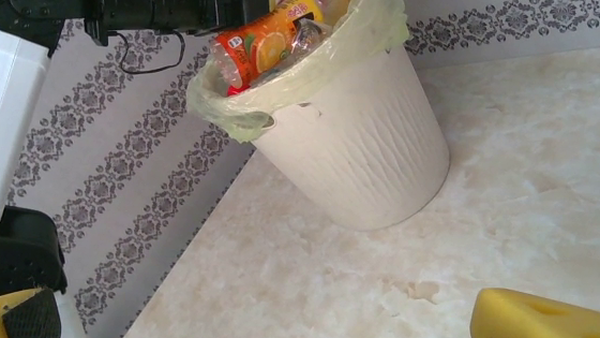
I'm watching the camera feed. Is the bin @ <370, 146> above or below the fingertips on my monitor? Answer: above
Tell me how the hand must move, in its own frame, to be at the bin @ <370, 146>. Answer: 13.1 cm to the right, 14.5 cm down, 39.2 cm forward
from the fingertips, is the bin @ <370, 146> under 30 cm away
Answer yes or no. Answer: no
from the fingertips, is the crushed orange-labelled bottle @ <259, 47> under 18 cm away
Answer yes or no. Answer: no
